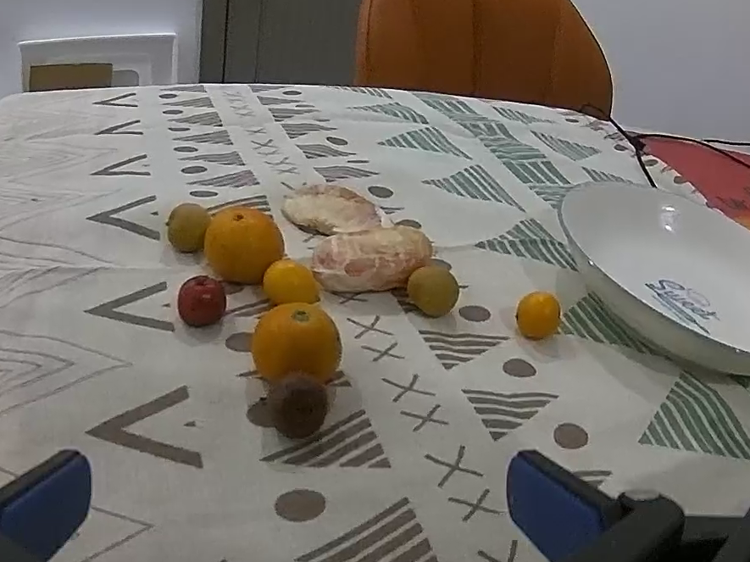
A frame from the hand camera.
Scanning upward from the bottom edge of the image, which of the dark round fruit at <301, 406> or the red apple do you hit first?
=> The dark round fruit
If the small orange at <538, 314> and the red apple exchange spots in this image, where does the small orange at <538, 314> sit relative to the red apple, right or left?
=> Left
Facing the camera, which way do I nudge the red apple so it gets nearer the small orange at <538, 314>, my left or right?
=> Left
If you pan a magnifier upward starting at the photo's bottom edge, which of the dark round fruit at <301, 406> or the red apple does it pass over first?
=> The dark round fruit
